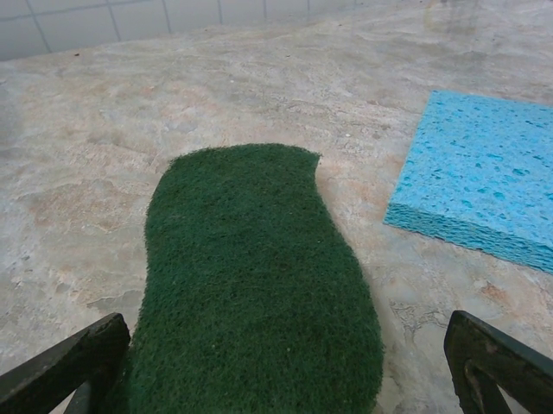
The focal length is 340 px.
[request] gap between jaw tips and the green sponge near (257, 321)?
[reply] about 0.4in
